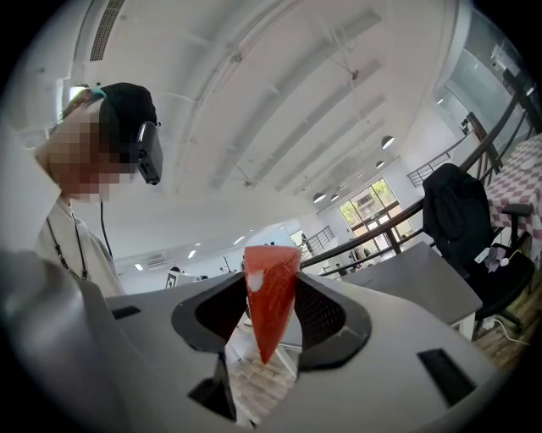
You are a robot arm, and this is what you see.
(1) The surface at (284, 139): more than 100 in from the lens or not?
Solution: Yes.
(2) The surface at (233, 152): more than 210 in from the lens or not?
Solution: No.
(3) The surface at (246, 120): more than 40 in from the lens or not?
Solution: Yes.
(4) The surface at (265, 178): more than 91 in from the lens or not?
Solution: Yes.
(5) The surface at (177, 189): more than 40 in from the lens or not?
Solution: Yes.
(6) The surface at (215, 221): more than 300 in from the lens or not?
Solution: No.
